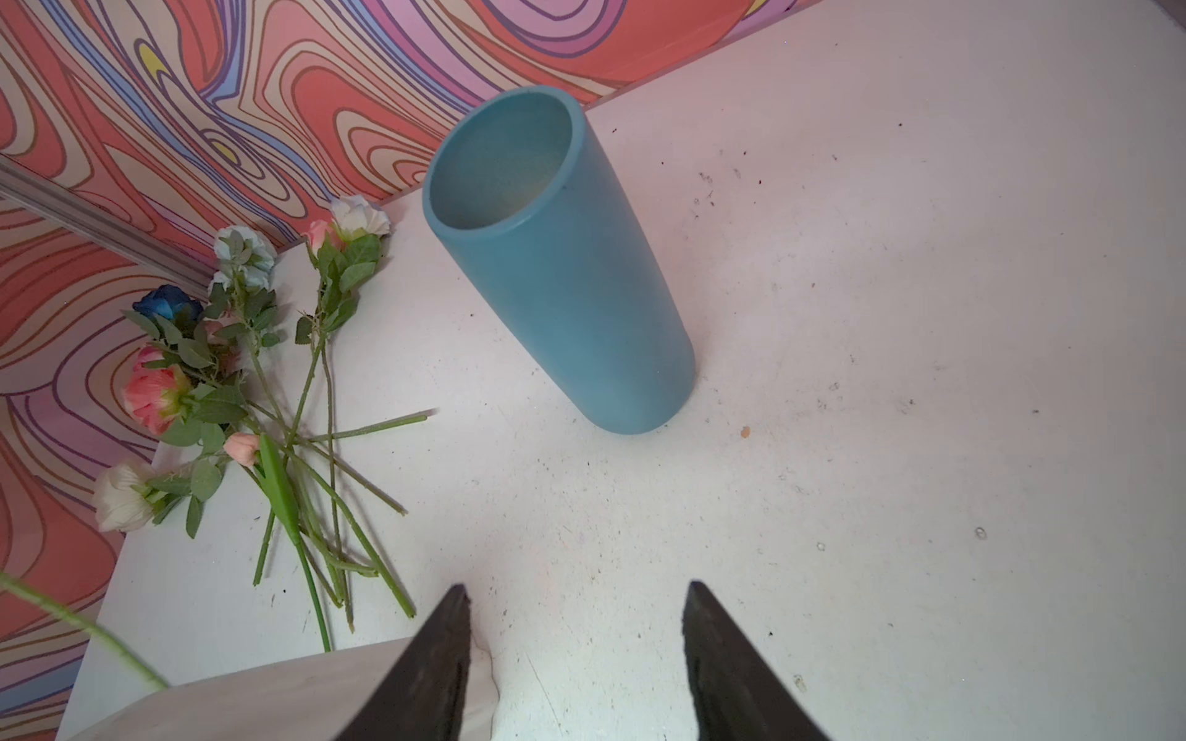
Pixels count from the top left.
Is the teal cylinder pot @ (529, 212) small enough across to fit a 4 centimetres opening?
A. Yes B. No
B.
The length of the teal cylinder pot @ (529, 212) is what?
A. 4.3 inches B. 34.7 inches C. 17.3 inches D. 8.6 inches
D.
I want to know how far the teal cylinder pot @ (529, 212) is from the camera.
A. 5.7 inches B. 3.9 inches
A.
